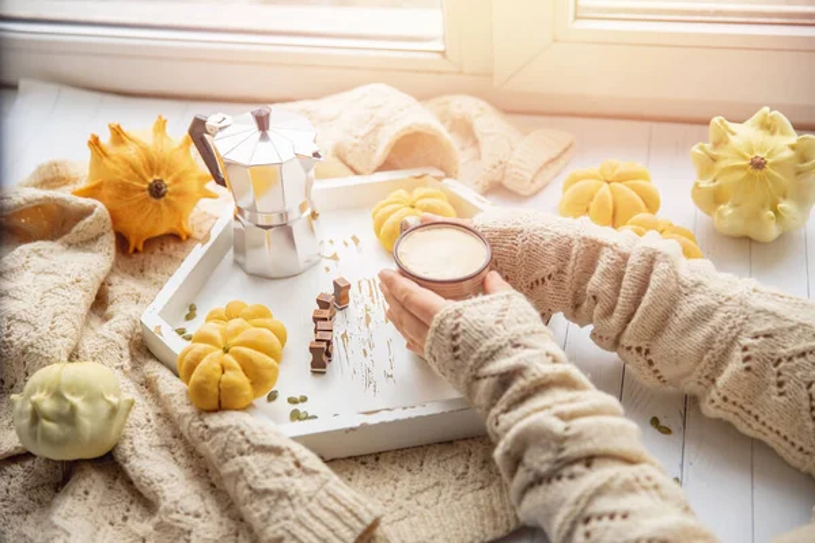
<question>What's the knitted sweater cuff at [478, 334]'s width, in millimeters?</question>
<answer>93</answer>
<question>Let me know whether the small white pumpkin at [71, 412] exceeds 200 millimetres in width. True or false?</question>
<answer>false</answer>
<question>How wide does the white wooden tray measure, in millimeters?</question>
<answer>287</answer>
